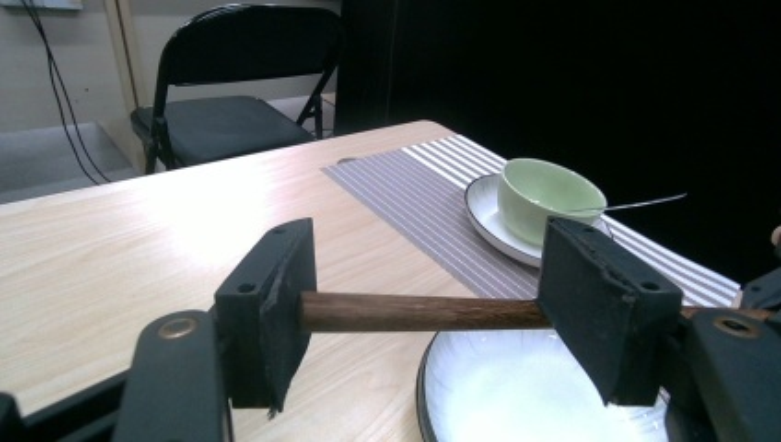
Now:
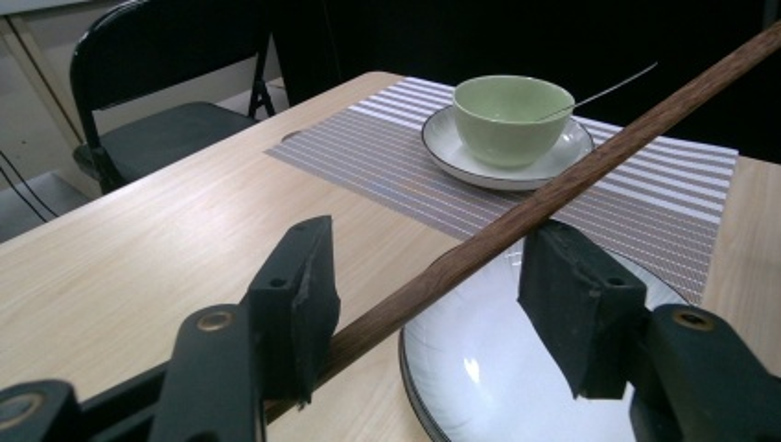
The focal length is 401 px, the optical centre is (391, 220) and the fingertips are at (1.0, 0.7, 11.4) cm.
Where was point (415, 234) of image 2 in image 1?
[441, 282]
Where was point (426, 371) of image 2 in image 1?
[436, 404]
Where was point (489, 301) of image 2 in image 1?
[497, 359]
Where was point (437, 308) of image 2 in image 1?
[453, 352]
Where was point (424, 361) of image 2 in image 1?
[435, 395]
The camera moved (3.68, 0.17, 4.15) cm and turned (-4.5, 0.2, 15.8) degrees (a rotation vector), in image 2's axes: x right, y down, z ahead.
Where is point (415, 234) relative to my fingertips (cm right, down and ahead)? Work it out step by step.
Same point in image 1: (441, 282)
Lens distortion: small
Corrected for the turn = (441, 282) rotated by (4.5, -0.2, -15.8) degrees = (450, 235)
Parallax in x = 450 - 415 = 35 px
Pixels from centre = 450 - 391 = 59 px
Depth = (focal length * move right - pixels from centre * move ahead) / parallax = (401 * 3.68 - 59 * 4.15) / 35 = (1475.68 - 244.85) / 35 = 1230.83 / 35 = 35.2 cm
Right of the camera = (x - centre x) * depth / focal length = (415 - 391) * 35.2 / 401 = 2.1 cm
Down from the camera = (y - centre y) * depth / focal length = (234 - 220) * 35.2 / 401 = 1.2 cm
Offset = (right, down, depth) - fingertips = (2.1, 1.2, 35.2) - (1.0, 0.7, 11.4) = (1.1, 0.5, 23.8) cm
Between the fingers? no
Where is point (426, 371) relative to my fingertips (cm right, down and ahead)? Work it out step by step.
Same point in image 1: (436, 404)
Lens distortion: small
Corrected for the turn = (436, 404) rotated by (4.5, -0.2, -15.8) degrees = (476, 349)
Parallax in x = 476 - 426 = 50 px
Pixels from centre = 476 - 391 = 85 px
Depth = (focal length * move right - pixels from centre * move ahead) / parallax = (401 * 3.68 - 85 * 4.15) / 50 = (1475.68 - 352.75) / 50 = 1122.93 / 50 = 22.5 cm
Right of the camera = (x - centre x) * depth / focal length = (426 - 391) * 22.5 / 401 = 2.0 cm
Down from the camera = (y - centre y) * depth / focal length = (371 - 220) * 22.5 / 401 = 8.5 cm
Offset = (right, down, depth) - fingertips = (2.0, 8.5, 22.5) - (1.0, 0.7, 11.4) = (1.0, 7.8, 11.1) cm
Between the fingers? no
